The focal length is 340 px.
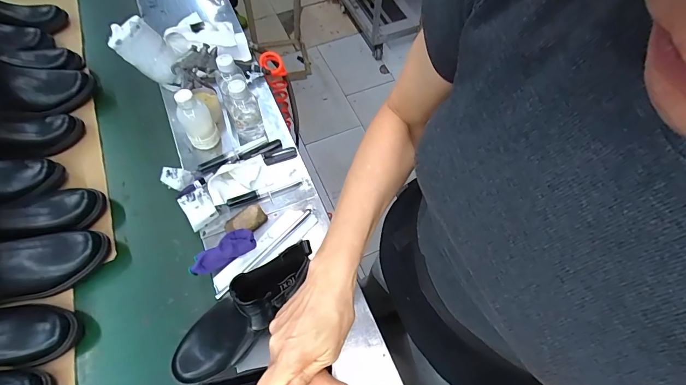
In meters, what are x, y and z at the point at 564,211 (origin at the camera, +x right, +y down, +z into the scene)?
(0.124, 0.011, 0.191)

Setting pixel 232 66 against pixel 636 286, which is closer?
pixel 636 286

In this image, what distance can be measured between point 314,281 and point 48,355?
52.1 centimetres

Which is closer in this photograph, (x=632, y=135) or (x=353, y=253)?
(x=632, y=135)

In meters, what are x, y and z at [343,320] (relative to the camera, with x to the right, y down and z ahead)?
(0.000, 0.121, 0.324)

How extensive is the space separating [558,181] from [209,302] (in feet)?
1.903

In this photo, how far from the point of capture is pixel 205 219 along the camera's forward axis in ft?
2.056

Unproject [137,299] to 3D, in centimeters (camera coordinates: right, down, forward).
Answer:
(-36.2, 18.9, 60.3)

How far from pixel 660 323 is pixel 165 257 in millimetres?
687

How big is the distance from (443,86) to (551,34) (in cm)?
13.8

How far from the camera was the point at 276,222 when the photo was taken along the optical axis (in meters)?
0.639

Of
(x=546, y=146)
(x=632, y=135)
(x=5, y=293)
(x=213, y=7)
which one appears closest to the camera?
(x=632, y=135)

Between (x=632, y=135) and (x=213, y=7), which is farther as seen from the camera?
(x=213, y=7)

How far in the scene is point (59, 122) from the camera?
73.6 centimetres

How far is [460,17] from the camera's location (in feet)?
0.756

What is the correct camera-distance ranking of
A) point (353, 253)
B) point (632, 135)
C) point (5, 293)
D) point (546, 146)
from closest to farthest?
1. point (632, 135)
2. point (546, 146)
3. point (353, 253)
4. point (5, 293)

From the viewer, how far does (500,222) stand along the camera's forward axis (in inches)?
8.78

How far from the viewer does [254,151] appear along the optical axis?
715 millimetres

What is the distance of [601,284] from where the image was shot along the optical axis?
0.602 ft

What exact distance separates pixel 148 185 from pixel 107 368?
0.338 meters

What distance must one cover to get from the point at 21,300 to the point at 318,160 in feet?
3.927

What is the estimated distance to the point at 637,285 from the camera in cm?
17.0

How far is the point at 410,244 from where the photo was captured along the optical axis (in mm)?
423
